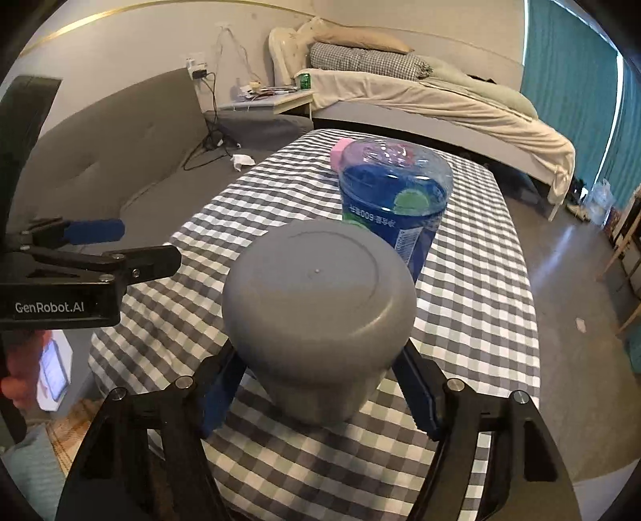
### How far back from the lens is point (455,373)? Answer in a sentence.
Point (455,373) has a depth from the camera of 14.3 cm.

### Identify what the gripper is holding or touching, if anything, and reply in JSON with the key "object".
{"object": "grey cup"}

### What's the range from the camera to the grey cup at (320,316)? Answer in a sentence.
The estimated depth of the grey cup at (320,316) from the camera is 7.4 cm.

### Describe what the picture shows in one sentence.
A gripper is around an upside-down grey cup on a table with a black and white checkered cloth, beside a blue-labelled plastic container, with a sofa and a bed in the background.

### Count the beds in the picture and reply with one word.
One

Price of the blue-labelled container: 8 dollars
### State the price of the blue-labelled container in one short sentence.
The blue-labelled container costs 8 dollars.

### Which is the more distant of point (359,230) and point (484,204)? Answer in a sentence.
When point (359,230) and point (484,204) are compared by camera distance, the farther is point (484,204).

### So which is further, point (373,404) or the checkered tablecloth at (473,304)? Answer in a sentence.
Of point (373,404) and the checkered tablecloth at (473,304), the more remote from the camera is the checkered tablecloth at (473,304).

